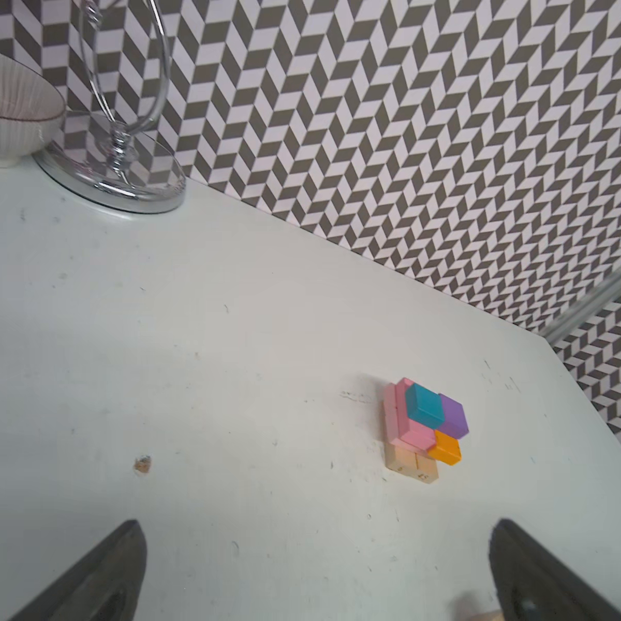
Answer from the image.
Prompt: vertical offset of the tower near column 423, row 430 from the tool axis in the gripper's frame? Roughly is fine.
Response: 12 centimeters down

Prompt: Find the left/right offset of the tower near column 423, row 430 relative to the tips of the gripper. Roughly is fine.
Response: 10 centimeters to the right

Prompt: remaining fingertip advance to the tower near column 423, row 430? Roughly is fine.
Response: 18 centimeters

